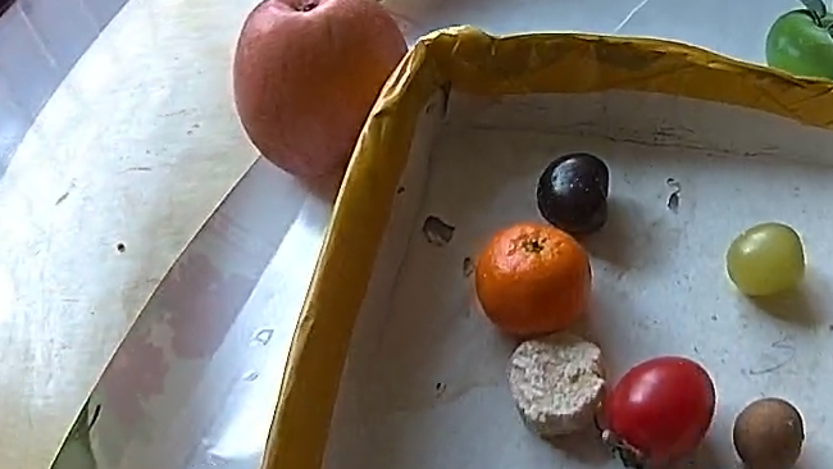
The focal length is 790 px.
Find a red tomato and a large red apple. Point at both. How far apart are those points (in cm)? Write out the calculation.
Red tomato: pixel (658, 409), depth ≈ 20.6 cm
Large red apple: pixel (314, 73), depth ≈ 26.0 cm
Offset across the image ≈ 14.6 cm
Depth offset = 26.0 - 20.6 = 5.4 cm
Straight-line distance = sqrt(offset across the image^2 + depth offset^2) = sqrt(14.6^2 + 5.4^2) = 15.6 cm
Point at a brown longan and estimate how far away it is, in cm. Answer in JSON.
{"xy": [769, 433], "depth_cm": 20.5}
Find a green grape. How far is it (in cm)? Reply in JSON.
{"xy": [765, 260], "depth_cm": 23.7}
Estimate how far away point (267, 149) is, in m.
0.280
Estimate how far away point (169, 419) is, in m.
0.245
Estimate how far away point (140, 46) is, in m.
0.414
